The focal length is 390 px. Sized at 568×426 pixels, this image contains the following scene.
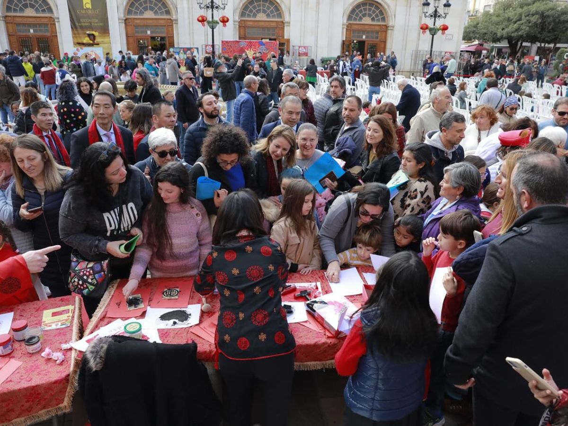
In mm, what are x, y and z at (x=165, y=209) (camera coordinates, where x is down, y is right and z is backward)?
(-22, -848, -2805)

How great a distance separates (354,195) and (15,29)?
29158mm

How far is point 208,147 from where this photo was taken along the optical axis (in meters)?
3.09

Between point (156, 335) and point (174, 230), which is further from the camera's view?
point (174, 230)

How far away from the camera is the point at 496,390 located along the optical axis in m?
1.75

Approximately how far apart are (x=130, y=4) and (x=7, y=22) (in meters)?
7.37

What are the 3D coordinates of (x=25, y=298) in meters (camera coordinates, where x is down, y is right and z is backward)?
(0.57, -1.73, -2.62)

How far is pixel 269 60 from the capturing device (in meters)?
19.0

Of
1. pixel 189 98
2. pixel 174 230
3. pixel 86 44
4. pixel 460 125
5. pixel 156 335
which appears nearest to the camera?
pixel 156 335

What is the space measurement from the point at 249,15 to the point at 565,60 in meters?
19.1

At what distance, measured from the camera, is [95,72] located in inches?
661

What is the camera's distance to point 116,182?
8.87 feet

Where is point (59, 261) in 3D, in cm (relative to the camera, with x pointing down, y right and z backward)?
(38, -174, -304)

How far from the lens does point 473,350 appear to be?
5.52ft

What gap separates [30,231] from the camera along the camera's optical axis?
3.00m

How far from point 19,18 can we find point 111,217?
28495mm

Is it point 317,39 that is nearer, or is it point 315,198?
point 315,198

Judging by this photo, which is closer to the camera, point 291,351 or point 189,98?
point 291,351

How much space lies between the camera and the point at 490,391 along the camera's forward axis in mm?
1776

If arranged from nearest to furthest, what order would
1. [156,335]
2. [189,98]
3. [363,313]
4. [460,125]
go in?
[363,313]
[156,335]
[460,125]
[189,98]

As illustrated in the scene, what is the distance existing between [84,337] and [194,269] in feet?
2.91

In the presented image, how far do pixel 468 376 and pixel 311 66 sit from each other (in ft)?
49.0

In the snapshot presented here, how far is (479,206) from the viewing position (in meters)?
2.88
